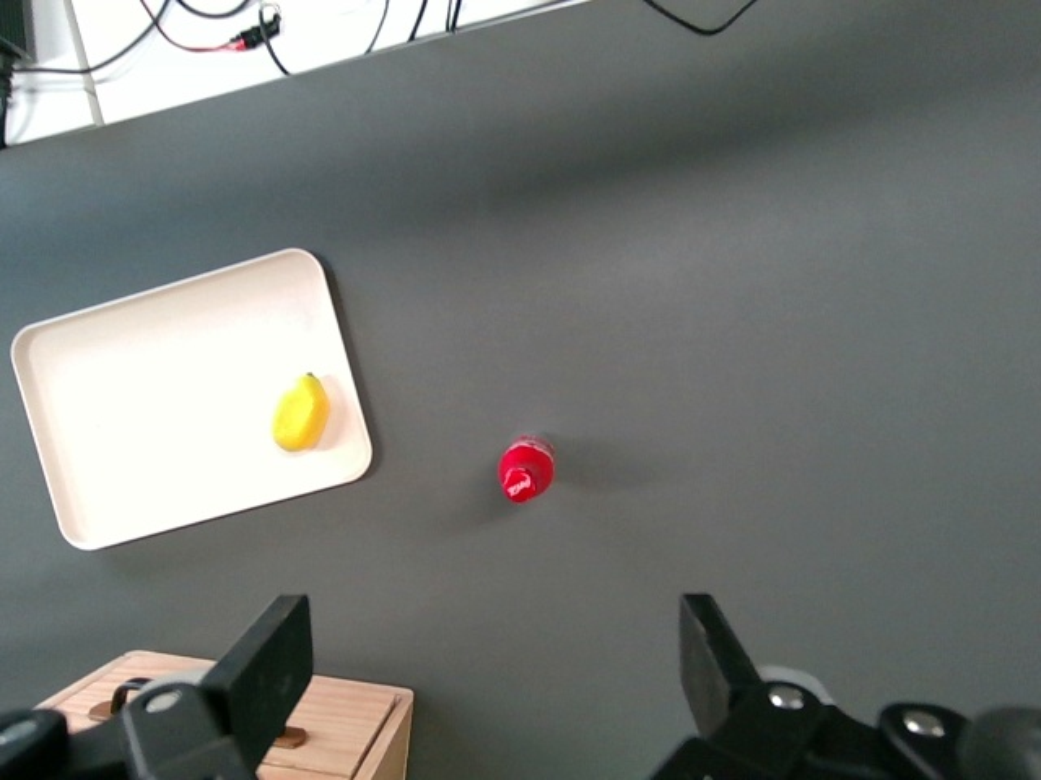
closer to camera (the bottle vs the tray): the bottle
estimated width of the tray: 0.372 m
